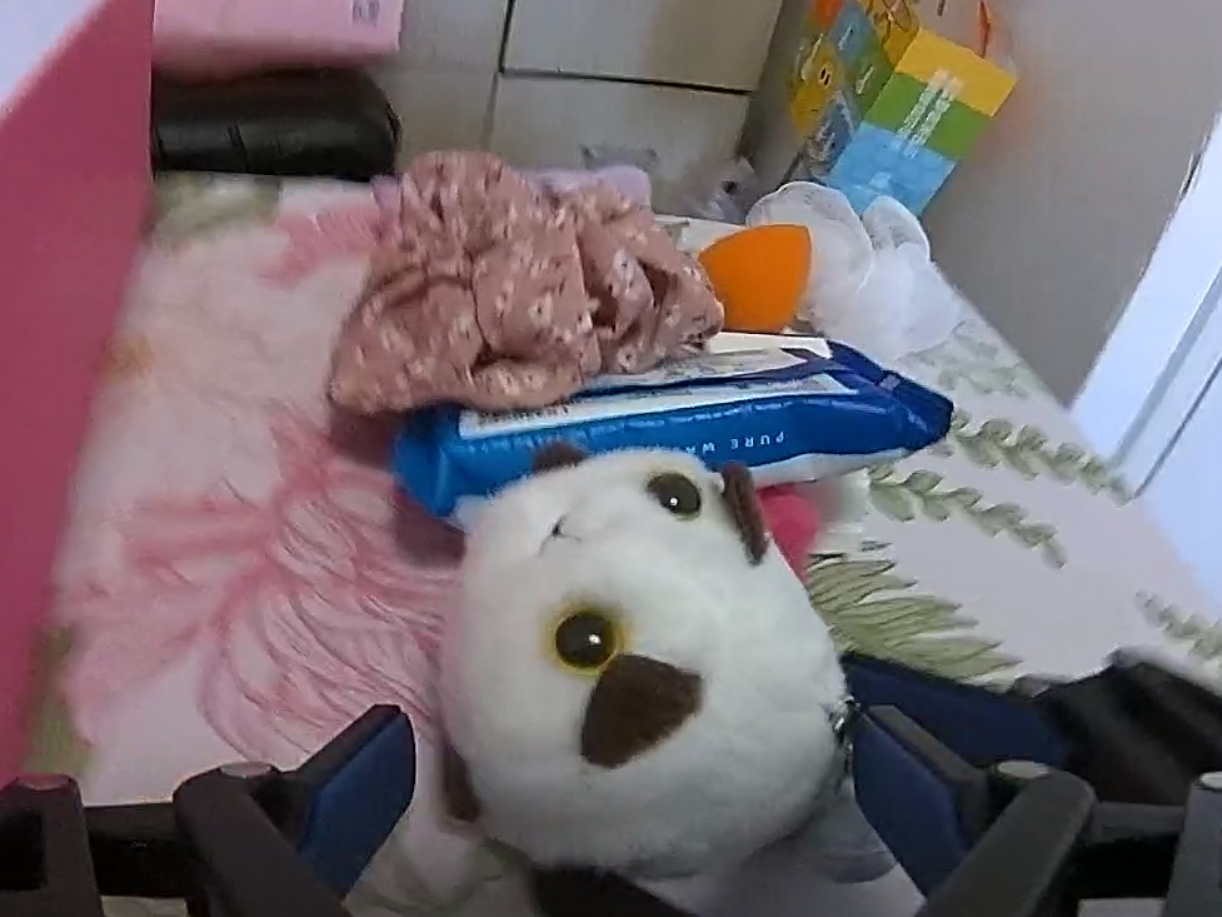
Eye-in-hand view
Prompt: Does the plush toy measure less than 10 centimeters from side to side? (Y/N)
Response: Y

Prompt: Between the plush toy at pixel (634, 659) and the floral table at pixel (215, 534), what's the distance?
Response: 13.6 centimeters

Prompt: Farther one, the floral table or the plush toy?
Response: The floral table

